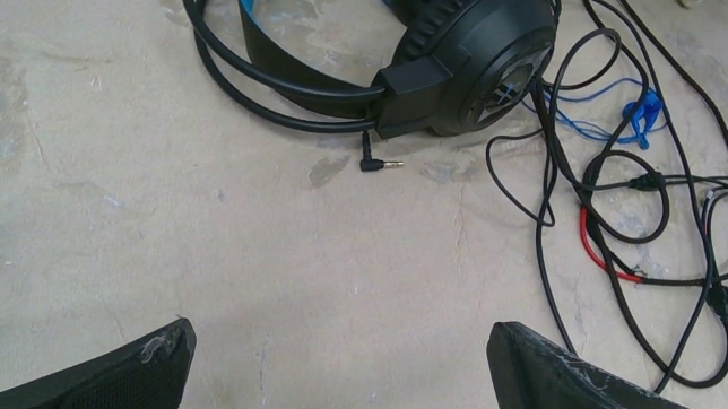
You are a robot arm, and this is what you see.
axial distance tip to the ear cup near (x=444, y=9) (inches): 8
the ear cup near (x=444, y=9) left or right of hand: right
